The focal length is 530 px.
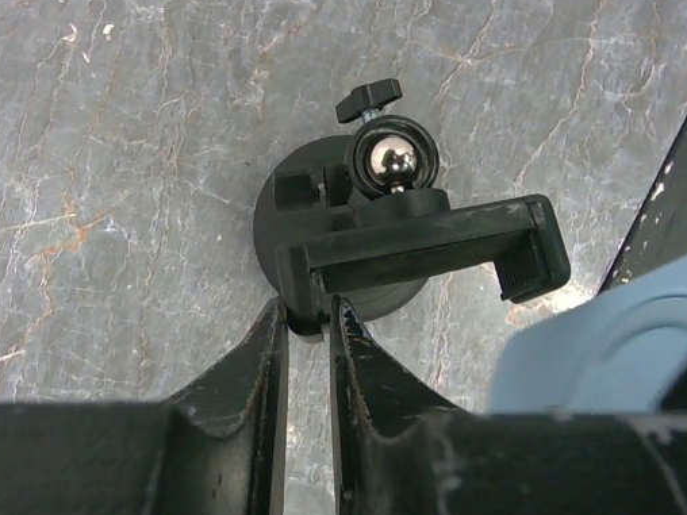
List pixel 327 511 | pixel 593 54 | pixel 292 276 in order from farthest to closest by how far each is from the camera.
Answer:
1. pixel 593 54
2. pixel 327 511
3. pixel 292 276

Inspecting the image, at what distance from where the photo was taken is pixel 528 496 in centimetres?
3.2

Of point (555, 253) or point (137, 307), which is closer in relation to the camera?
point (555, 253)

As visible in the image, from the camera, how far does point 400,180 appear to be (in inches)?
5.98

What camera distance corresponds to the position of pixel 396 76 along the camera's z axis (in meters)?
0.333

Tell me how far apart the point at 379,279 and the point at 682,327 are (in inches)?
2.79

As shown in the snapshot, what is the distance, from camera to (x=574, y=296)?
0.326 m

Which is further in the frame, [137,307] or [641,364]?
[137,307]

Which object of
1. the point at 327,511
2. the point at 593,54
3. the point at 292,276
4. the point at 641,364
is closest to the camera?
the point at 641,364

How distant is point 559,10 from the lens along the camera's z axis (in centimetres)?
33.9

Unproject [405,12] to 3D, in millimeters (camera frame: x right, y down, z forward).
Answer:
(39, -157, 336)

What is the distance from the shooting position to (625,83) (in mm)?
337

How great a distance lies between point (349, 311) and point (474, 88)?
0.249 m

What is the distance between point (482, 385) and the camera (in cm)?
32.1

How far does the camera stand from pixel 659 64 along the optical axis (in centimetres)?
33.8

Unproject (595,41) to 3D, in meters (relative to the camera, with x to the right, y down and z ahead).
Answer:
(0.160, -0.137, 0.338)

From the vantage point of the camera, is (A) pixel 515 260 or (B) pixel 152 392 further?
(B) pixel 152 392

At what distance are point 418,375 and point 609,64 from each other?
0.229 metres

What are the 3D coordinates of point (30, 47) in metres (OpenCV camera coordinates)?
(-0.203, -0.136, 0.328)

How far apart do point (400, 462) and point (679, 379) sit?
72 mm

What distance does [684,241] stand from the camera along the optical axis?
1.079ft

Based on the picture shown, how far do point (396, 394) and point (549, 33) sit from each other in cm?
32.7

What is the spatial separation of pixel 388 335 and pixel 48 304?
0.692 feet
